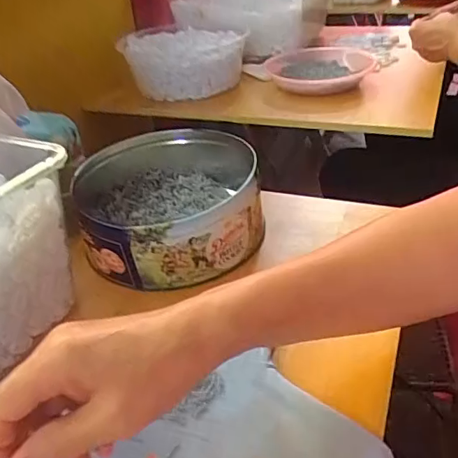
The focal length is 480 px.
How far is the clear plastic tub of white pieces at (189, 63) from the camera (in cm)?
93.4
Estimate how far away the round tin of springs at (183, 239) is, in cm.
51.4
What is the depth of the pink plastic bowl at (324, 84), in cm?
89.4
